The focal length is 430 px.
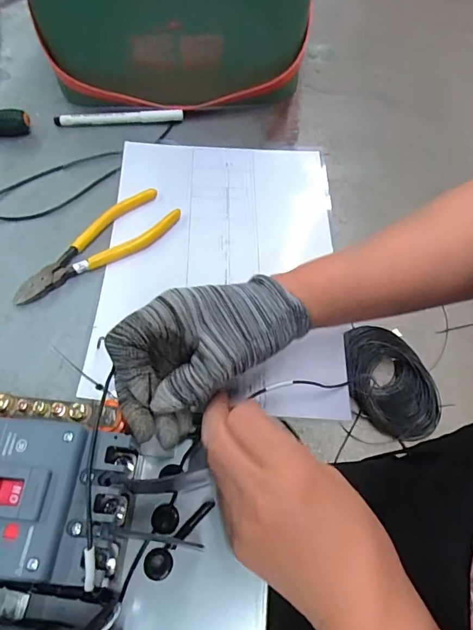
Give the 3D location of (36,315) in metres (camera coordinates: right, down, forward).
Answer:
(-0.168, 0.001, 0.365)

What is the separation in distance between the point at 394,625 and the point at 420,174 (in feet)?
4.593

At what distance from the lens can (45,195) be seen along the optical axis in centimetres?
42.9

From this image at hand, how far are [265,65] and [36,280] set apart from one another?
35.9cm

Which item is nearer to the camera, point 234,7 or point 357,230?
point 234,7

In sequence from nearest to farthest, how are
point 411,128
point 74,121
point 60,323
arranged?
point 60,323, point 74,121, point 411,128

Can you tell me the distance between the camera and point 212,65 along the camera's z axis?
0.484 meters

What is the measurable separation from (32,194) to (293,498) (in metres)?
0.375

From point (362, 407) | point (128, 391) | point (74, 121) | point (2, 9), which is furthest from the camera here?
point (362, 407)

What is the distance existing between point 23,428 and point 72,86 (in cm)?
39.4

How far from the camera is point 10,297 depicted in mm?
370

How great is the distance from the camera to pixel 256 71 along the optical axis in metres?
0.512

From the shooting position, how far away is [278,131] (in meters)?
0.502

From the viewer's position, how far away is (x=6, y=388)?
0.328 meters

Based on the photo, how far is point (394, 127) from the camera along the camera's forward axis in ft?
4.749

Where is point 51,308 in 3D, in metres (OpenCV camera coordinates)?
(-0.157, -0.006, 0.369)

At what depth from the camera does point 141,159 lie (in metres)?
0.446

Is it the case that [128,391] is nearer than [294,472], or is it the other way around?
[294,472]

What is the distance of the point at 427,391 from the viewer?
0.981 metres

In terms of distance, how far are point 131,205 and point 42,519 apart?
0.292 metres

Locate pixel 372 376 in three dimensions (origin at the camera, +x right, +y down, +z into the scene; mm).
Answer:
(305, 139, 977)

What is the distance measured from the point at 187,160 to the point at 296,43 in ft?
0.612

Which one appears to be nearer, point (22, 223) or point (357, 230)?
point (22, 223)
